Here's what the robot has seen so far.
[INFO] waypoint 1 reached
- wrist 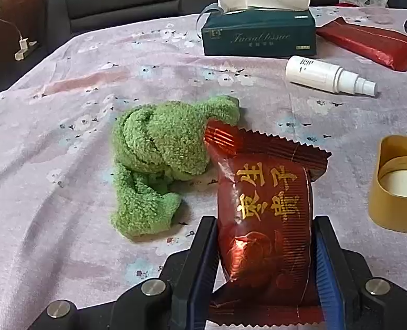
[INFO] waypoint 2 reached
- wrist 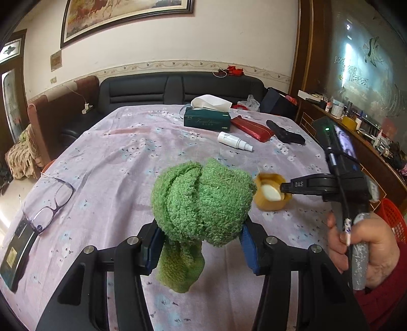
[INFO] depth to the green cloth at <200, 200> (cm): 8.5
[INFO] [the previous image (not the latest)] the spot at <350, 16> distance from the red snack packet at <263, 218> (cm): 55.3
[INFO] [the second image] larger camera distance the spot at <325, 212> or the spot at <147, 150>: spot at <147, 150>
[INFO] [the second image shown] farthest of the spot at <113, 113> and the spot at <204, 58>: spot at <204, 58>
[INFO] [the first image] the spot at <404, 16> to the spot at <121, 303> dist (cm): 64.8
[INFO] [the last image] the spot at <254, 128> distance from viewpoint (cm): 49.3
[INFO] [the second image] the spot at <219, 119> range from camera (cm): 45.7
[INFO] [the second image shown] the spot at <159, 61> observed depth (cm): 137.3
